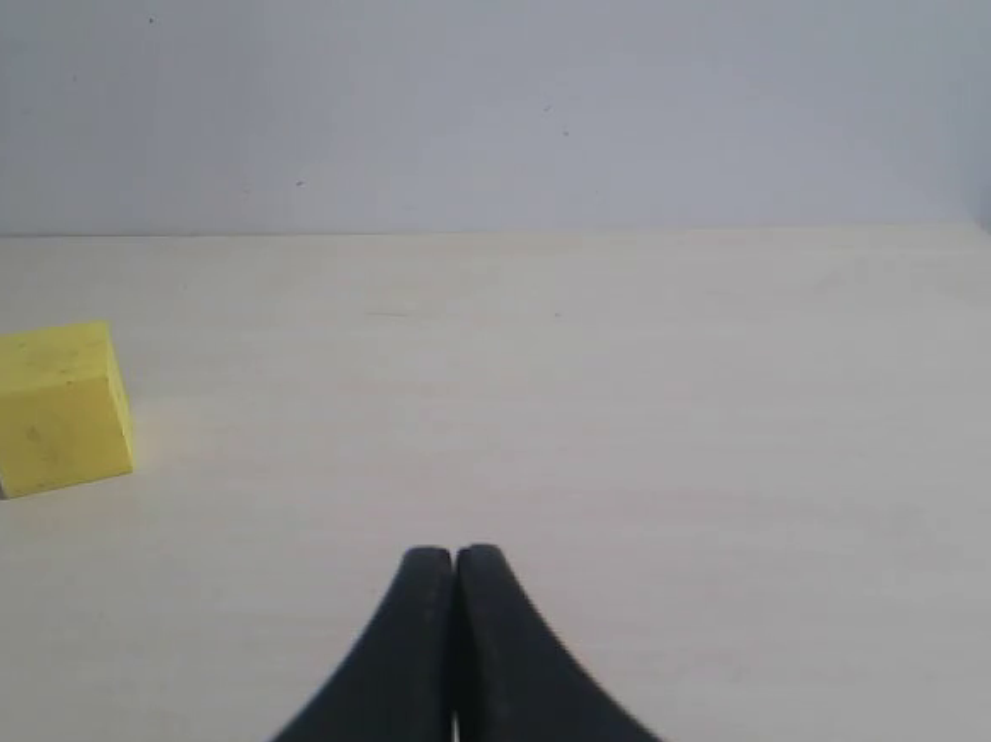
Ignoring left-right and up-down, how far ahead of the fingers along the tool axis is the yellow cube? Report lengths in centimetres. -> 27.0 cm
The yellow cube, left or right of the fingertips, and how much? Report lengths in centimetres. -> left 18.4 cm
